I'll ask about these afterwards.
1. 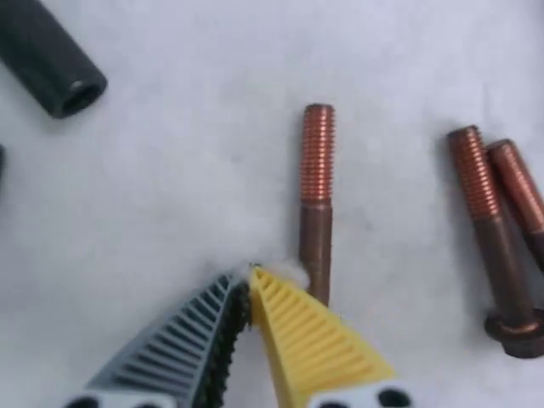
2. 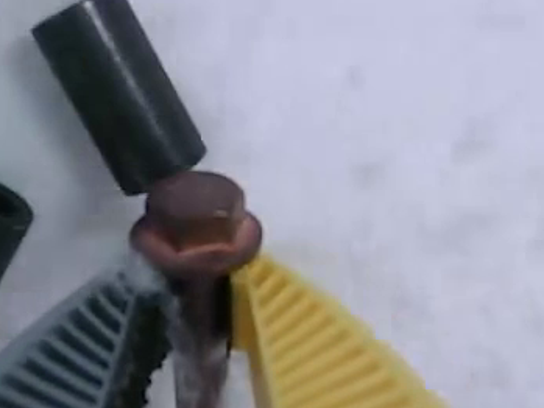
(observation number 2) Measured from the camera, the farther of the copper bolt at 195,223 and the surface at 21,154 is the surface at 21,154.
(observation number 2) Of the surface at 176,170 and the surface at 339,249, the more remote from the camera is the surface at 339,249.
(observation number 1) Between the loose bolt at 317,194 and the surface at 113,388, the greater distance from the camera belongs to the loose bolt at 317,194.
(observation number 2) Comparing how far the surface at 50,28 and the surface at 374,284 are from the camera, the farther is the surface at 374,284.
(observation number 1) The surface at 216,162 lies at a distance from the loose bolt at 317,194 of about 33 millimeters.
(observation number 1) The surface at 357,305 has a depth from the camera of 129 millimeters.
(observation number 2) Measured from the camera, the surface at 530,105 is 149 millimeters away.
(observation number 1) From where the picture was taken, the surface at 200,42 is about 114 millimeters away.
